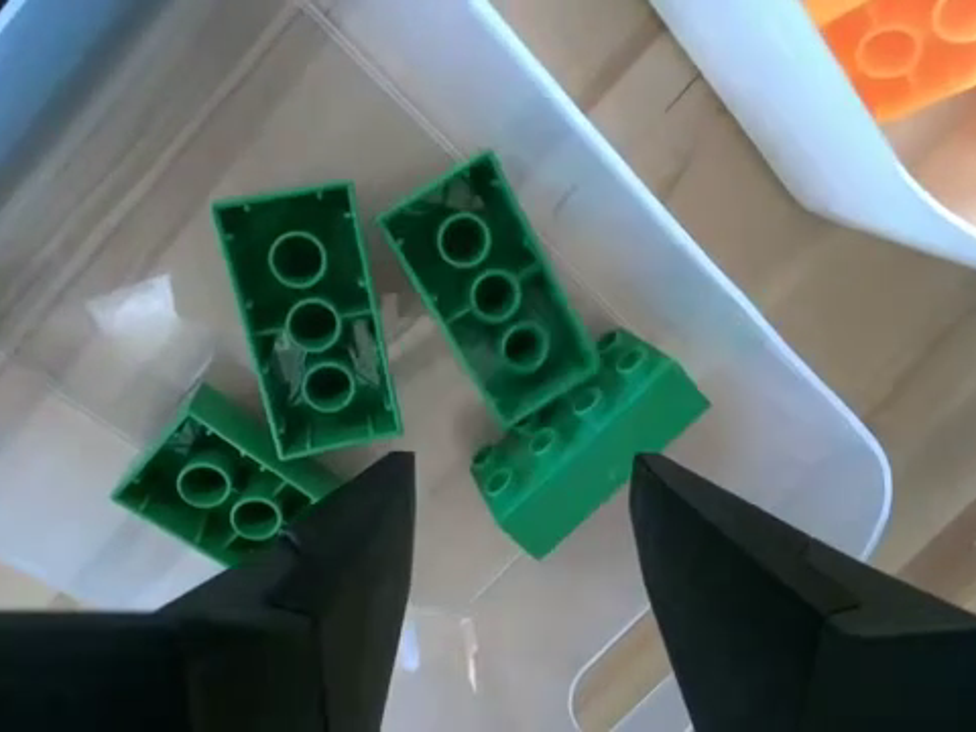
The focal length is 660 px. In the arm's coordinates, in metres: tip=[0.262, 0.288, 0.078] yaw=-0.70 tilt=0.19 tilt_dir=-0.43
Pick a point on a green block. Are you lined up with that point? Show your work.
Green block: at (462, 240)
Where the gripper would land: (470, 378)
Error right in the image ≈ -0.001 m
Error up in the image ≈ 0.034 m
Image right, in the arm's axes = (cos(yaw), sin(yaw)) = (cos(-0.70), sin(-0.70)) = (0.765, -0.644)
Image up, in the arm's axes = (-sin(yaw), cos(yaw)) = (0.644, 0.765)
Move = error right × image right + error up × image up = -0.001 × (0.765, -0.644) + 0.034 × (0.644, 0.765) = (0.021, 0.027) m
Goal = tip + move = (0.262, 0.288) + (0.021, 0.027) = (0.283, 0.315) m
Distance to move = √(0.021² + 0.027²) = 0.034 m
Lined up (within 0.02 m)? 0.034 ≥ 0.02, so no
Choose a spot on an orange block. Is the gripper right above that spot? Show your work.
Orange block: at (924, 49)
Where the gripper would land: (470, 378)
Error right in the image ≈ 0.102 m
Error up in the image ≈ 0.077 m
Image right, in the arm's axes = (cos(yaw), sin(yaw)) = (cos(-0.70), sin(-0.70)) = (0.765, -0.644)
Image up, in the arm's axes = (-sin(yaw), cos(yaw)) = (0.644, 0.765)
Move = error right × image right + error up × image up = 0.102 × (0.765, -0.644) + 0.077 × (0.644, 0.765) = (0.128, -0.007) m
Goal = tip + move = (0.262, 0.288) + (0.128, -0.007) = (0.390, 0.281) m
Distance to move = √(0.128² + (-0.007)²) = 0.128 m
Lined up (within 0.02 m)? 0.128 ≥ 0.02, so no
